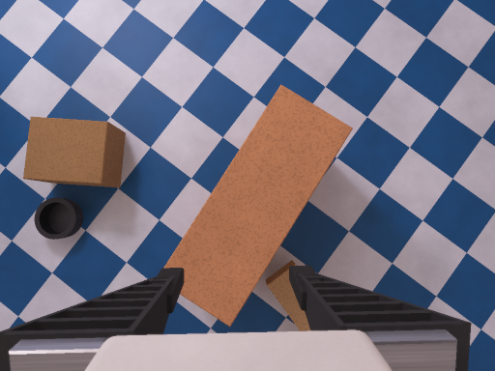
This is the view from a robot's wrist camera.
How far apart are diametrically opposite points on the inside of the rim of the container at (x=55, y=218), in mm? around 31 millimeters
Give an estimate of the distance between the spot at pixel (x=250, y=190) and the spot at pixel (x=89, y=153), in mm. around 162 millimeters
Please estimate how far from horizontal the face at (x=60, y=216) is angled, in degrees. around 0 deg
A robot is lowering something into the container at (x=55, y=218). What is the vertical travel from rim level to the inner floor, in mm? around 14 millimeters
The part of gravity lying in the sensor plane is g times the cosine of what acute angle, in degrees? around 86 deg
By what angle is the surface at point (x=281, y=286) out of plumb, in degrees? around 90 deg
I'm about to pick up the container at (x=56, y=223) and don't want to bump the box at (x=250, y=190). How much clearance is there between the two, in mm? around 110 millimeters
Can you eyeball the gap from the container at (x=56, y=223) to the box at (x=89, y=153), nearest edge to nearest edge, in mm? around 15 millimeters
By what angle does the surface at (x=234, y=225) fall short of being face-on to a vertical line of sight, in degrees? around 0 deg
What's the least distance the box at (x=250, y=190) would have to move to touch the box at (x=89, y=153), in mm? around 95 millimeters
